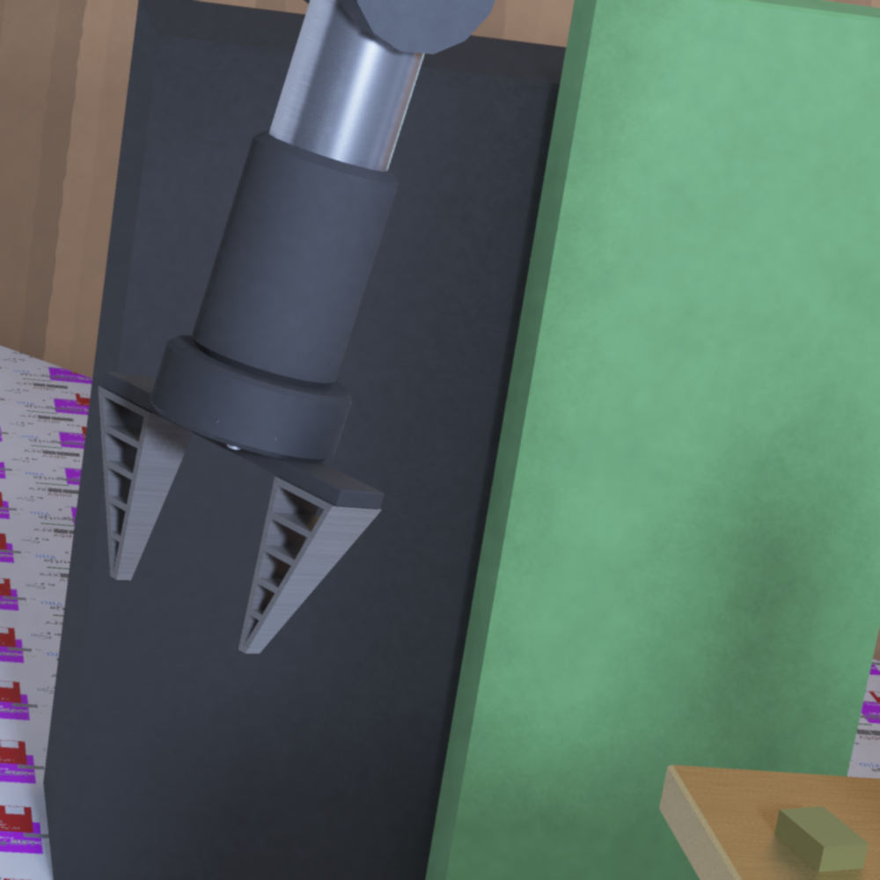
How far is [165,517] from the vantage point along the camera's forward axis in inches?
110.33

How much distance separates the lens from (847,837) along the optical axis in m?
1.370

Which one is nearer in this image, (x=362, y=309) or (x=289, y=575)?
(x=289, y=575)

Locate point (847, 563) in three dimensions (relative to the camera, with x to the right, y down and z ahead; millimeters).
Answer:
(420, 128, 2819)

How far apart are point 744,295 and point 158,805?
828 mm

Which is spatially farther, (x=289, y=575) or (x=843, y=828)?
(x=843, y=828)

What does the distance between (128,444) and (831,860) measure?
52.4 cm

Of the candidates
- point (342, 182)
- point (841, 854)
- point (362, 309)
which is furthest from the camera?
point (362, 309)

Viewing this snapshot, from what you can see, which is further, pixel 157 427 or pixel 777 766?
pixel 777 766

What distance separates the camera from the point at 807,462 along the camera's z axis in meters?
2.774

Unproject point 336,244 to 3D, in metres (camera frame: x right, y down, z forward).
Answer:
(-0.035, -0.066, 0.919)

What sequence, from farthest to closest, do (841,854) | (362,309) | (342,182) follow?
(362,309) → (841,854) → (342,182)

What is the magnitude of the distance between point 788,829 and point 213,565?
1.505 metres

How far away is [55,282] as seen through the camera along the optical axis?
4.689m

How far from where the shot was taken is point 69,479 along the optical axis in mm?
4168

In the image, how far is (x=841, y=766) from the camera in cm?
289.5

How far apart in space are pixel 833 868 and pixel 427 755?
63.05 inches

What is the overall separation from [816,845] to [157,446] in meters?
0.522

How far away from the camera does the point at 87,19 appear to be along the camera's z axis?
4.553 metres

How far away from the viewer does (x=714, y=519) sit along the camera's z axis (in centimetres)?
277.5

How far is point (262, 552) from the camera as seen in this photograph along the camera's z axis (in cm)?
93.2

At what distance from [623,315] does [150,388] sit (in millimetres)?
1736

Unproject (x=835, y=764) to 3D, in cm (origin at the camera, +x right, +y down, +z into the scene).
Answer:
(41.9, 34.4, 289.3)
